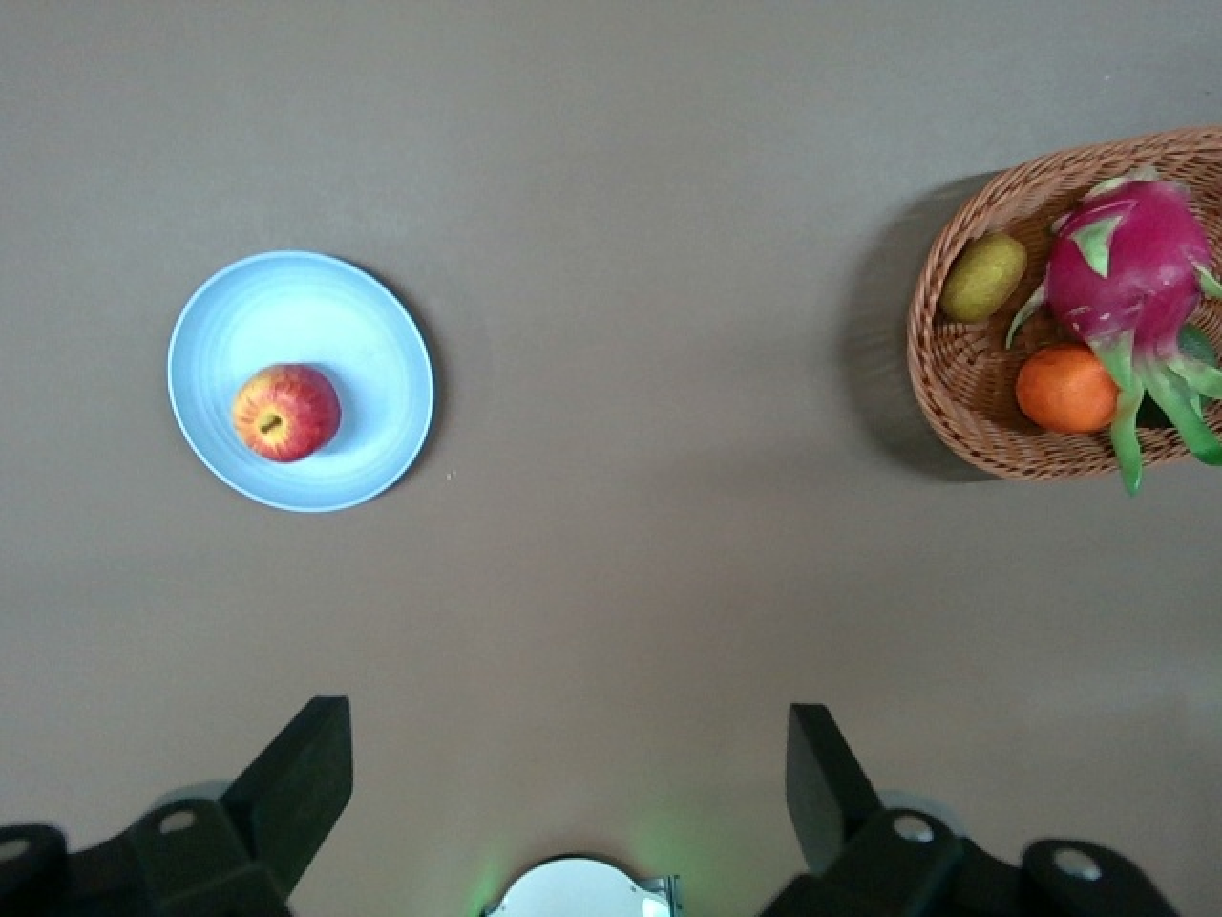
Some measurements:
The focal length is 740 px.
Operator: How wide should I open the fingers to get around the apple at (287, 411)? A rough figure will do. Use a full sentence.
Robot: A grasp on the apple at (287, 411) requires a jaw opening of about 72 millimetres.
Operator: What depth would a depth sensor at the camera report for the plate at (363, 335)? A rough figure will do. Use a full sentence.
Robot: Looking through the camera, the plate at (363, 335) is about 576 millimetres away.
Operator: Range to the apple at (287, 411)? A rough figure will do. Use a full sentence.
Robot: Looking through the camera, the apple at (287, 411) is about 526 millimetres away.
